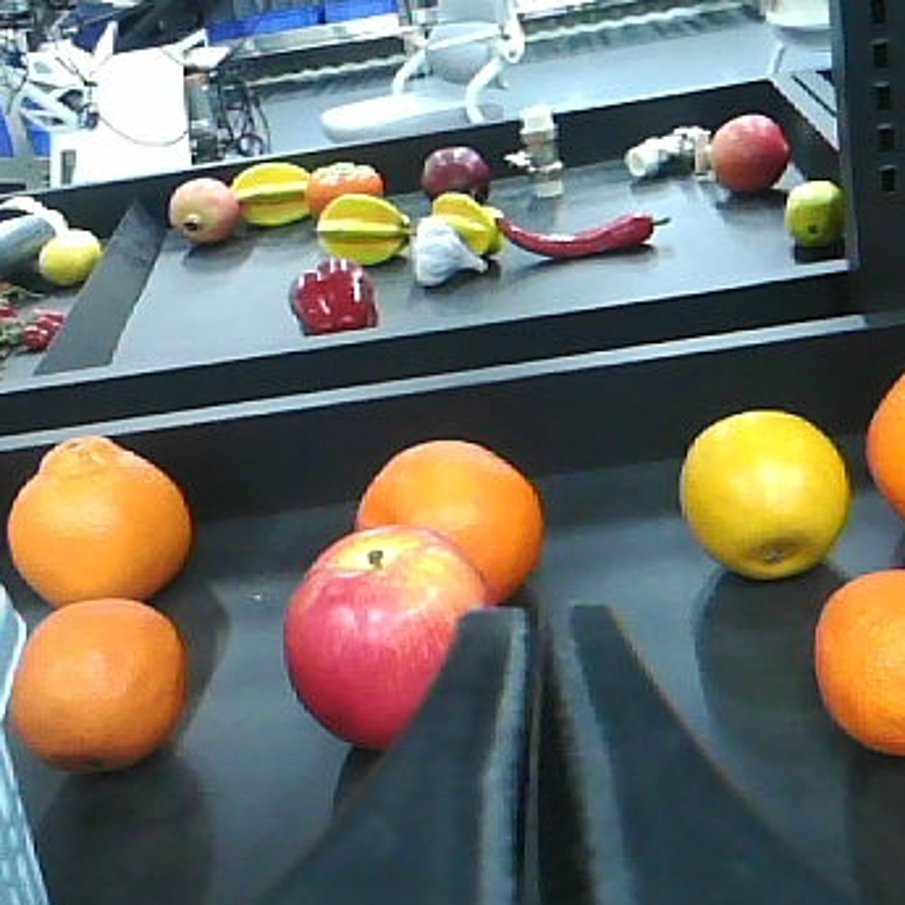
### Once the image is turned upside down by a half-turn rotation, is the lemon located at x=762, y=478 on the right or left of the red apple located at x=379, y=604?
left

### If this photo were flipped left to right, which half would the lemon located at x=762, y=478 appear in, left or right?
left

